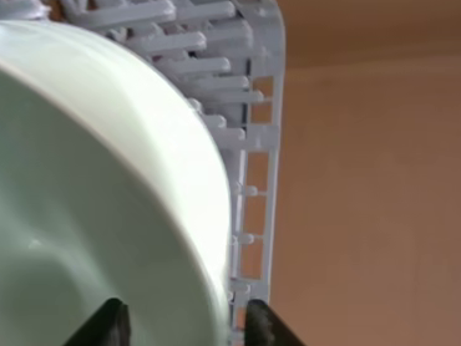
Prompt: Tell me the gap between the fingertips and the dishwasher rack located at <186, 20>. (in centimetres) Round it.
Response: approximately 37 centimetres

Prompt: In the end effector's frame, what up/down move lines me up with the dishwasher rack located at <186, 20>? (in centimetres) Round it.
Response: 4 centimetres up

